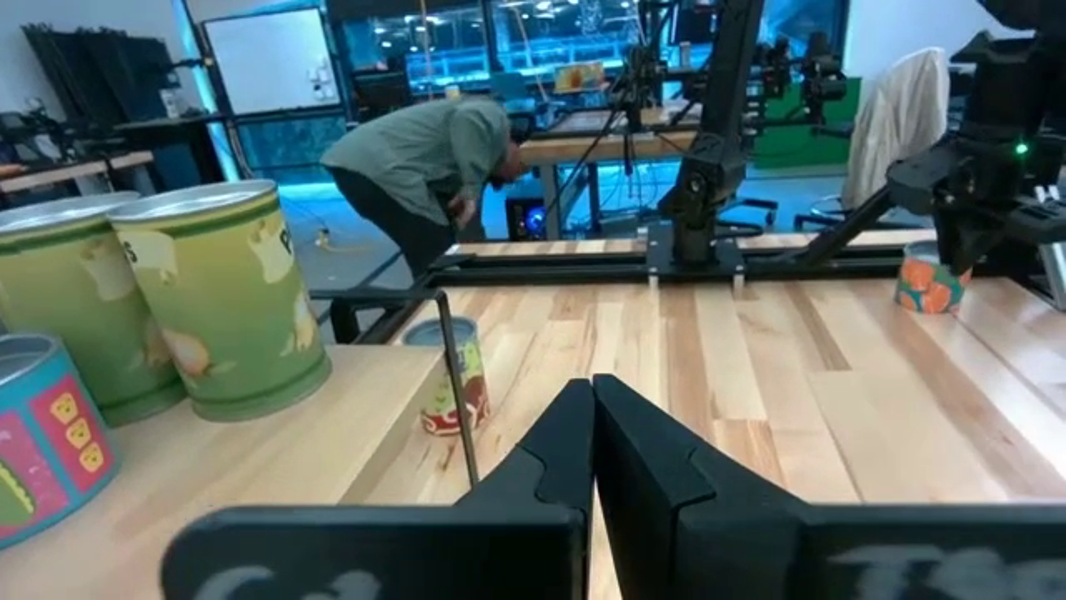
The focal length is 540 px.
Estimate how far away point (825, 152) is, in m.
4.245
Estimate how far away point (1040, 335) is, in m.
0.517
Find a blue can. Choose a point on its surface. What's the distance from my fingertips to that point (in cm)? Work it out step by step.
Where the fingertips would meet: at (588, 400), depth ≈ 11.0 cm
Blue can: at (57, 450), depth ≈ 19.7 cm
Ahead = object depth - fingertip depth = 19.7 - 11.0 = 8.7 cm
Right of the fingertips ≈ -18.8 cm
Down from the fingertips ≈ 3.5 cm
Distance = sqrt(ahead^2 + right^2 + down^2) = sqrt(8.7^2 + (-18.8)^2 + 3.5^2) = 21.0 cm
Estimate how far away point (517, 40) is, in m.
4.230
